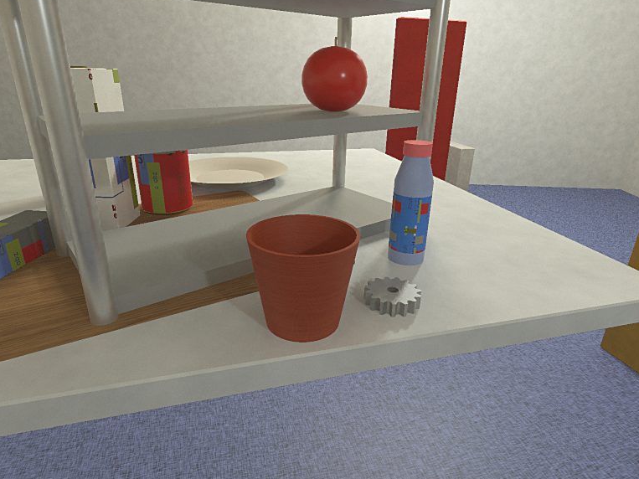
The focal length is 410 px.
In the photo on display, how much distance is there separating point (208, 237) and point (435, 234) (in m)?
0.298

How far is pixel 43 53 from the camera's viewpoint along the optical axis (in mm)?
268

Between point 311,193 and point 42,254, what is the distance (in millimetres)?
374

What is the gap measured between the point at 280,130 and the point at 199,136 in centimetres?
8.5

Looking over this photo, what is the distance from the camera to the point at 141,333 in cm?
34.1

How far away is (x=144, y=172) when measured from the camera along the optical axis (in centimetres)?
58.0

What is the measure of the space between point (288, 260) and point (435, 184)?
58.5cm

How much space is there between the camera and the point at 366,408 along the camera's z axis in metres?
1.250

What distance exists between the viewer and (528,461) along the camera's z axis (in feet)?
3.575

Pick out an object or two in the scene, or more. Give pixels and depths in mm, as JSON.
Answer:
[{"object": "bottle", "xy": [411, 204], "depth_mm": 443}, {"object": "plate", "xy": [234, 172], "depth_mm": 852}, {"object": "can", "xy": [164, 182], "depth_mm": 585}, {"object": "gear", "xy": [392, 296], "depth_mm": 379}]

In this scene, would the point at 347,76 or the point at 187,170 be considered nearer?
the point at 347,76

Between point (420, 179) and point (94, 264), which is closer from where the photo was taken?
point (94, 264)

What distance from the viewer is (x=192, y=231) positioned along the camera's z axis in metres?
0.502

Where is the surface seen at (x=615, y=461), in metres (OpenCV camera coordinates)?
(0.787, 0.590, 1.095)

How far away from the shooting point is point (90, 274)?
329mm

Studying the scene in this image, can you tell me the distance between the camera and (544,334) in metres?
0.388

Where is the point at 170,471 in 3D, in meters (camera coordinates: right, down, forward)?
(-0.375, 0.586, 1.041)

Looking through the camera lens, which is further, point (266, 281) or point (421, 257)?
point (421, 257)
